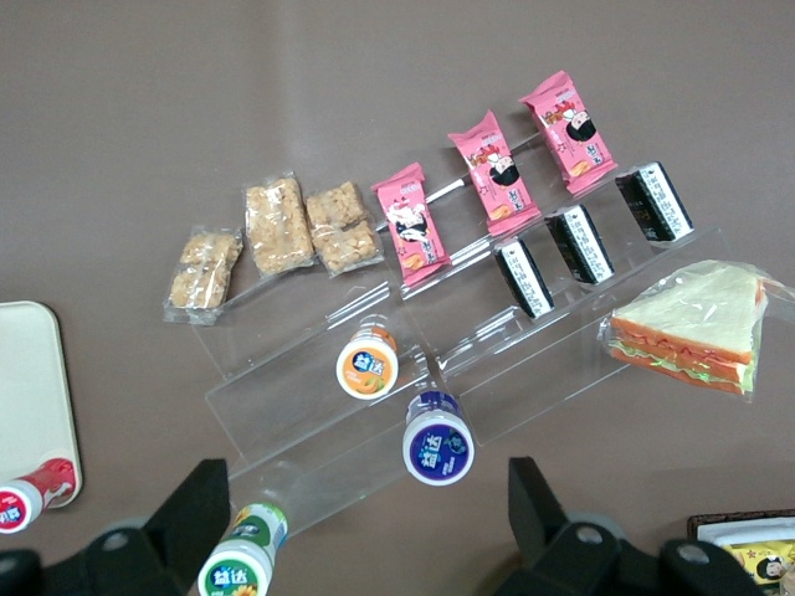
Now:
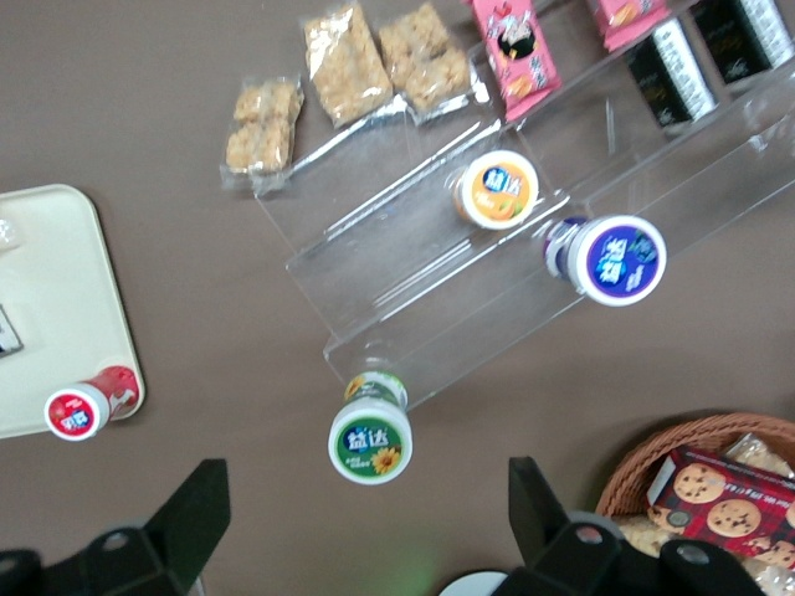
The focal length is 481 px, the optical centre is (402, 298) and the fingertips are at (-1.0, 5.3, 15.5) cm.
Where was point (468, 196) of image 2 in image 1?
[340, 372]
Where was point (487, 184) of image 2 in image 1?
[355, 365]
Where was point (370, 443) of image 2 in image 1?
[232, 581]
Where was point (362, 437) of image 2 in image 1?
[225, 575]
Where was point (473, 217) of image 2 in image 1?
[344, 388]
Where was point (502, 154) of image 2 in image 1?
[370, 341]
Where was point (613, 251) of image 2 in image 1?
[431, 444]
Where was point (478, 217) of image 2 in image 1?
[348, 389]
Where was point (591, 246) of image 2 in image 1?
[414, 438]
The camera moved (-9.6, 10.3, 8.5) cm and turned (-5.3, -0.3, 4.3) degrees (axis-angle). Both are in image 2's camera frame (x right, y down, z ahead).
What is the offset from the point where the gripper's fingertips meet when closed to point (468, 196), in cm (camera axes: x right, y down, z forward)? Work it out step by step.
Match in image 1: (340, 372)
Lens distortion: small
Corrected for the turn = (340, 372) rotated by (5.3, 0.3, -4.3) degrees = (347, 331)
Shift in y = 331 - 196 = 135 px
Pixels from centre = 331 - 298 = 33 px
Depth = (focal length * move down - pixels from centre * move ahead) / shift = (481 * 10.3 - 33 * 8.5) / 135 = (4954.3 - 280.5) / 135 = 4673.8 / 135 = 34.6 cm
Right of the camera = (x - centre x) * depth / focal length = (468 - 402) * 34.6 / 481 = 4.7 cm
Down from the camera = (y - centre y) * depth / focal length = (196 - 298) * 34.6 / 481 = -7.3 cm
From the fingertips = (right, down, depth) - fingertips = (4.7, -7.3, 34.6) - (-1.0, 5.3, 15.5) = (5.7, -12.6, 19.1) cm
Between the fingers? no
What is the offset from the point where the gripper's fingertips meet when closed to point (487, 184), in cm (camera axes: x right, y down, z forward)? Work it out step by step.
Match in image 1: (355, 365)
Lens distortion: small
Corrected for the turn = (355, 365) rotated by (5.3, 0.3, -4.3) degrees = (361, 323)
Shift in y = 323 - 184 = 139 px
Pixels from centre = 323 - 298 = 25 px
Depth = (focal length * move down - pixels from centre * move ahead) / shift = (481 * 10.3 - 25 * 8.5) / 139 = (4954.3 - 212.5) / 139 = 4741.8 / 139 = 34.1 cm
Right of the camera = (x - centre x) * depth / focal length = (487 - 402) * 34.1 / 481 = 6.0 cm
Down from the camera = (y - centre y) * depth / focal length = (184 - 298) * 34.1 / 481 = -8.1 cm
From the fingertips = (right, down, depth) - fingertips = (6.0, -8.1, 34.1) - (-1.0, 5.3, 15.5) = (7.0, -13.4, 18.6) cm
Between the fingers? no
